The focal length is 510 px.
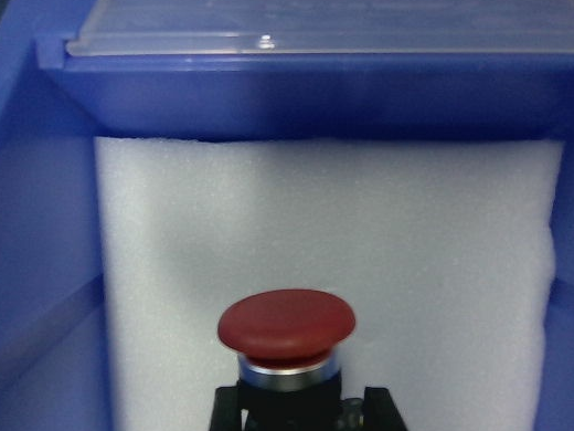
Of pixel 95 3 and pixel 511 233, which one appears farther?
pixel 511 233

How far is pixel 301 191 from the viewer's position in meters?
0.192

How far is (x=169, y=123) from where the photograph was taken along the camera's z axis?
18.1 centimetres

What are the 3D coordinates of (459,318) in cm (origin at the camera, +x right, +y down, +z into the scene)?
(6.7, 4.0, 20.0)

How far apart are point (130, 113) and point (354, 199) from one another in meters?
0.086

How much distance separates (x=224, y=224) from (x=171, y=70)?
63 millimetres

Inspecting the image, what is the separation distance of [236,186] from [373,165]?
0.051 meters

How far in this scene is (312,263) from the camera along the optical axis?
0.196 metres

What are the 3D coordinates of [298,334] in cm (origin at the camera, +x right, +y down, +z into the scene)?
(0.3, 3.3, 14.0)

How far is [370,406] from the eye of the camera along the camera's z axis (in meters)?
0.138

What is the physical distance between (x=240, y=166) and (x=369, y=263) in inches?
2.41

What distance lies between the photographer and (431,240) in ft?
0.640

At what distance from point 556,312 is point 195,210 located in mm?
141

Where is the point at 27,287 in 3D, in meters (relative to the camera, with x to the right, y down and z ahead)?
(-0.074, 0.021, 0.143)

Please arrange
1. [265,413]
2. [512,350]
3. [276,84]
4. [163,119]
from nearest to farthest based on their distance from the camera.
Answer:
[265,413], [276,84], [163,119], [512,350]

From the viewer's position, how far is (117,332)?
197 mm

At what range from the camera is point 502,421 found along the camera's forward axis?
0.682ft

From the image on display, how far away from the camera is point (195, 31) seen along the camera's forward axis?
0.152 m

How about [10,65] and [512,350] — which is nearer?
[10,65]

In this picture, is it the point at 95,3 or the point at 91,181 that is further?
the point at 91,181

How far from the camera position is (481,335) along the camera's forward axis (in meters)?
0.202

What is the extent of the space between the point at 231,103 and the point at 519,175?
108 mm

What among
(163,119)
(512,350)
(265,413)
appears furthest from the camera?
(512,350)
